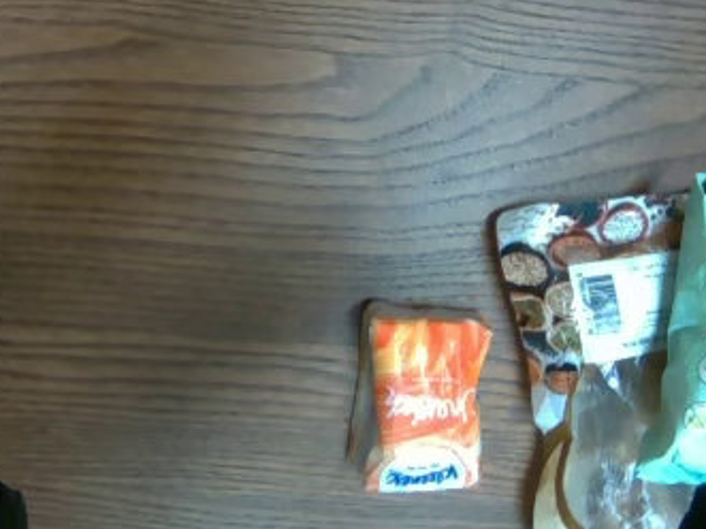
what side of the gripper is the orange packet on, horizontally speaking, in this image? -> right
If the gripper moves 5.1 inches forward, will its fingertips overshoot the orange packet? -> no
